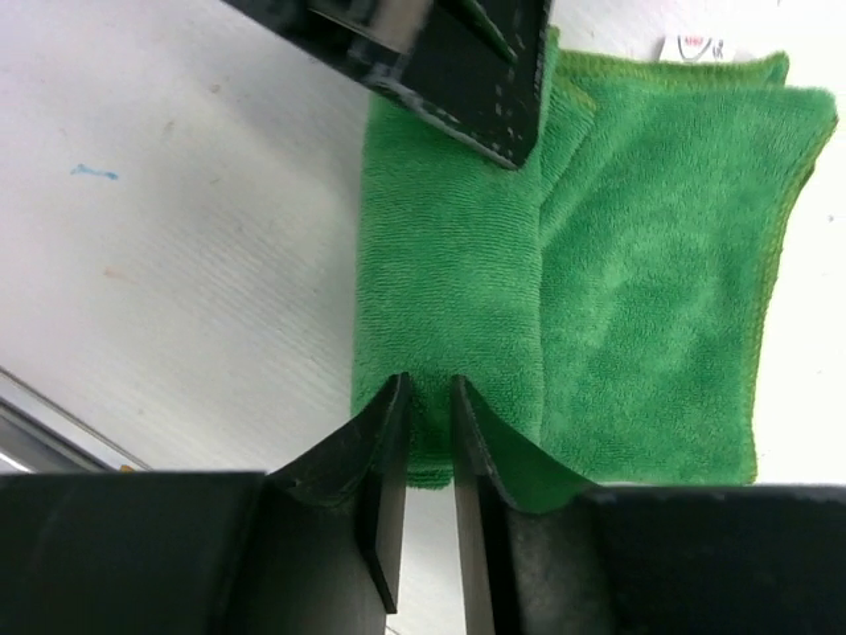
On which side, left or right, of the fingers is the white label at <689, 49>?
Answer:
Right
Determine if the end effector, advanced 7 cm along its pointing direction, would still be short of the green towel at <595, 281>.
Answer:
No
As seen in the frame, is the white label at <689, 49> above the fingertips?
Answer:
Yes
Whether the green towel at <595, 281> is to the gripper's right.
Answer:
Yes
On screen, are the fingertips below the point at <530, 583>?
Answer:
No
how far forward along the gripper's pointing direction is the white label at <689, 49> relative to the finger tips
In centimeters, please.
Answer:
12.1 cm
